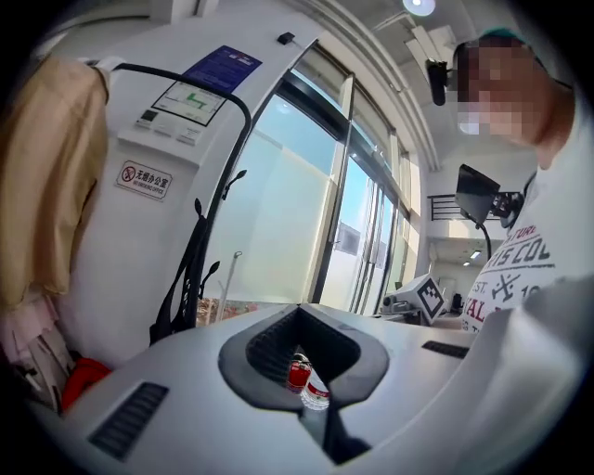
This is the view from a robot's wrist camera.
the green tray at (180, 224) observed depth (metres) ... Not in the image
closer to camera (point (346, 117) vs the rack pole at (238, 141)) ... rack pole at (238, 141)
